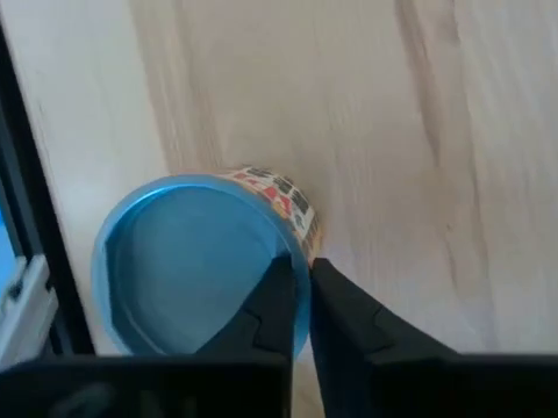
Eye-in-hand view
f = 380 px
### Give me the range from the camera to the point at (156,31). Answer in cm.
about 13.8 cm

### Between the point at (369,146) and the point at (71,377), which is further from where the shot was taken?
the point at (369,146)

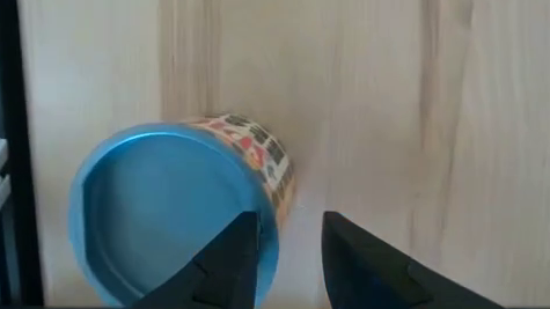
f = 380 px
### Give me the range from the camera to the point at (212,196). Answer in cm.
about 10.3 cm

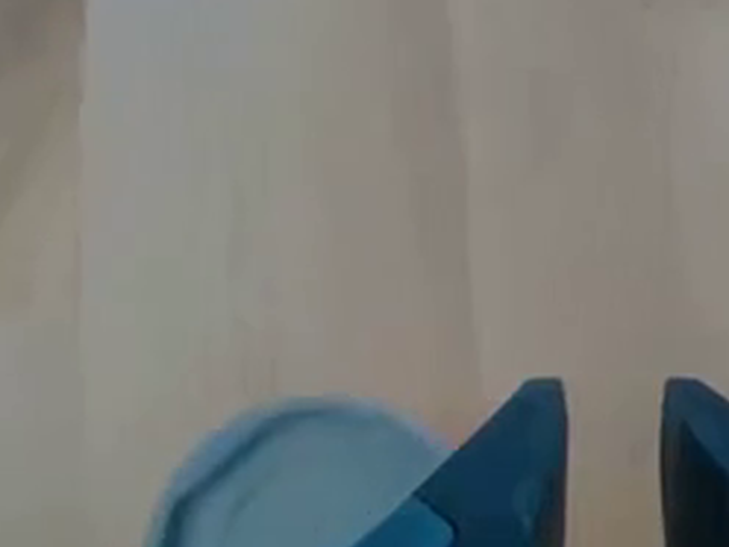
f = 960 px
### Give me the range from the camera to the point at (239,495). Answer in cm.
about 19.0 cm

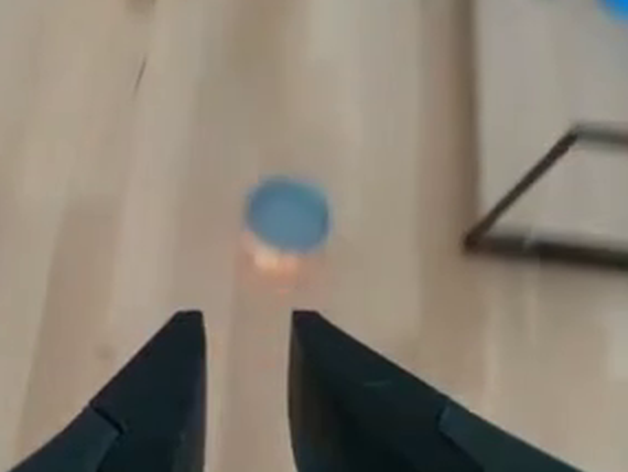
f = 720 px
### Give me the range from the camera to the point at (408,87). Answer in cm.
about 63.3 cm

